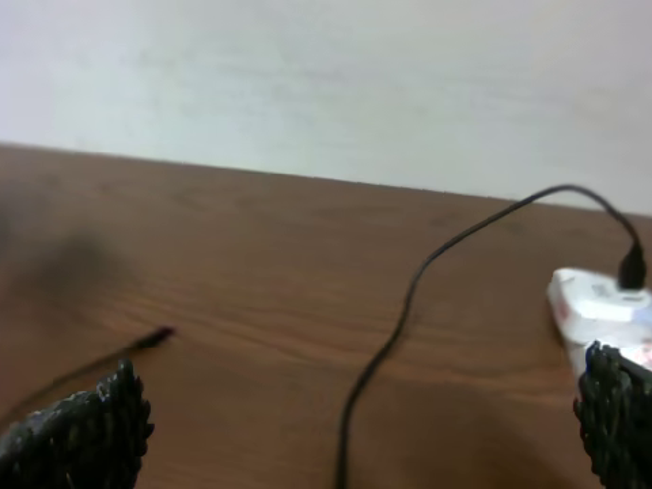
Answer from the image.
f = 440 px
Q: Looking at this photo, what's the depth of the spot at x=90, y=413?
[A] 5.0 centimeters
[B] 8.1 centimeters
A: B
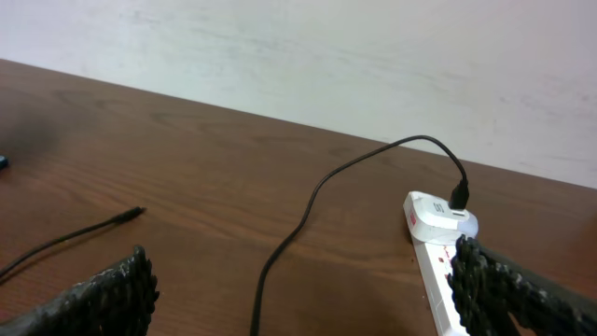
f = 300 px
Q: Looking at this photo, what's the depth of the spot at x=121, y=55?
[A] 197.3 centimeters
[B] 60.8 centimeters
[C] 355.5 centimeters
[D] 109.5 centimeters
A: B
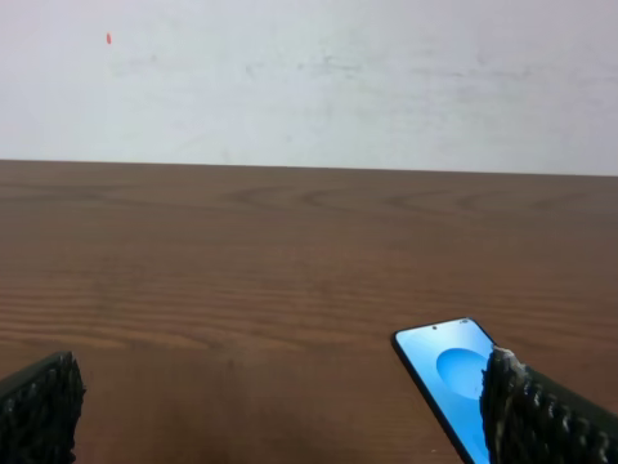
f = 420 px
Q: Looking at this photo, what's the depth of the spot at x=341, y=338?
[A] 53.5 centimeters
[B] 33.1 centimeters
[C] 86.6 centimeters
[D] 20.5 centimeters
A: B
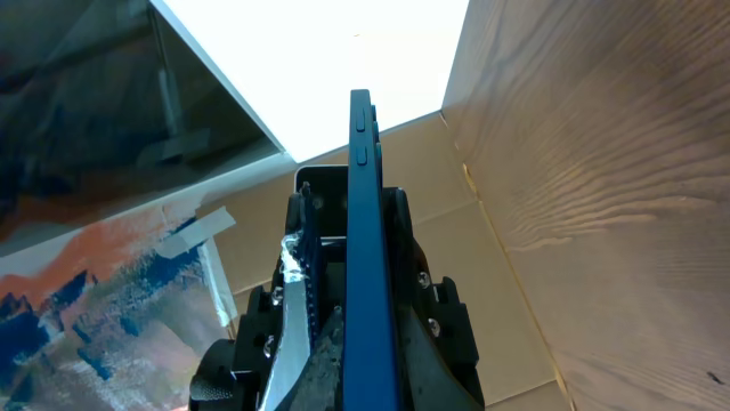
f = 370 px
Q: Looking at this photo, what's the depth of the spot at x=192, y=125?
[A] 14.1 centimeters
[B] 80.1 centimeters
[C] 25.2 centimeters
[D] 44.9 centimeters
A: B
